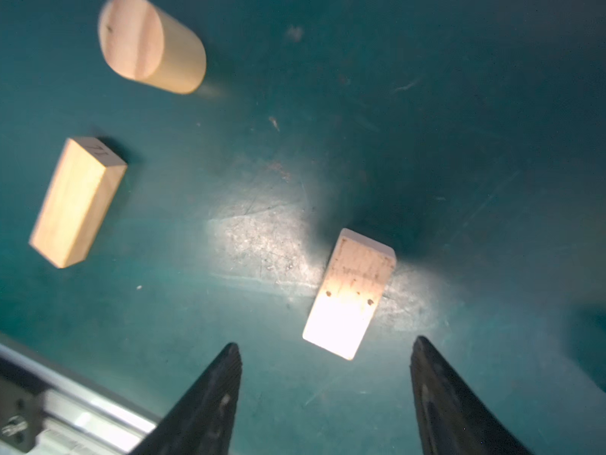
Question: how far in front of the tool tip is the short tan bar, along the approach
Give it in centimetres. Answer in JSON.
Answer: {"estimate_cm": 3.5}

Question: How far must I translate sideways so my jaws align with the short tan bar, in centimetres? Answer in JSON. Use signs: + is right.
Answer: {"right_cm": 1.7}

